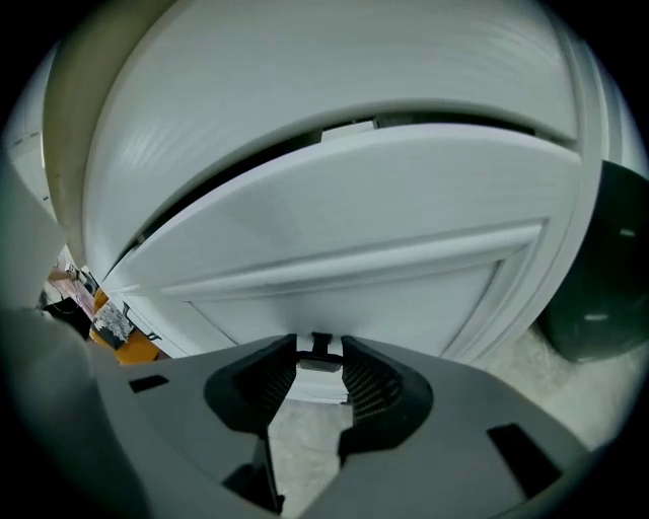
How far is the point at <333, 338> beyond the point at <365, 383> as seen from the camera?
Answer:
Approximately 1.4 inches.
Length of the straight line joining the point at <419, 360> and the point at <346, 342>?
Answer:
Estimated: 2.1 inches.
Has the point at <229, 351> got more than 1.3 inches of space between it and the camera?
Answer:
Yes.
